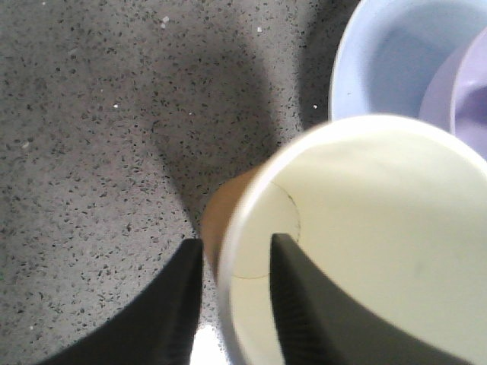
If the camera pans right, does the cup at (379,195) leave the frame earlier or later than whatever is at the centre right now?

later

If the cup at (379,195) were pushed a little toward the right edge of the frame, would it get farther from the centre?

yes

